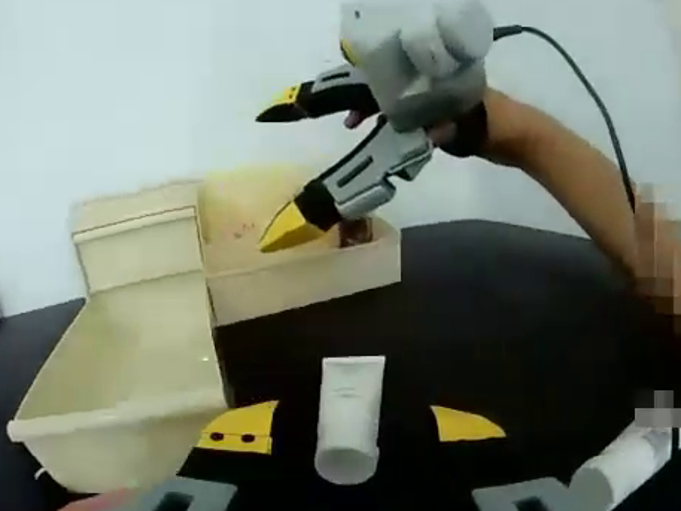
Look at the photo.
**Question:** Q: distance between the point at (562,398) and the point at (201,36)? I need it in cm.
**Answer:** Approximately 63.5 centimetres.

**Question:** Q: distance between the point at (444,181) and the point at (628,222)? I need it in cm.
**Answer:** Approximately 54.5 centimetres.

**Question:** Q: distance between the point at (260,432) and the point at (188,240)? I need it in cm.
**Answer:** Approximately 22.7 centimetres.

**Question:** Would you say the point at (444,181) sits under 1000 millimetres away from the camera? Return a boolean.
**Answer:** true

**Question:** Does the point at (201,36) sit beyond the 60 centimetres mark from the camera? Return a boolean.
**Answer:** false

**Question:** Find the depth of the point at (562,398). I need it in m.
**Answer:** That's 0.144 metres.

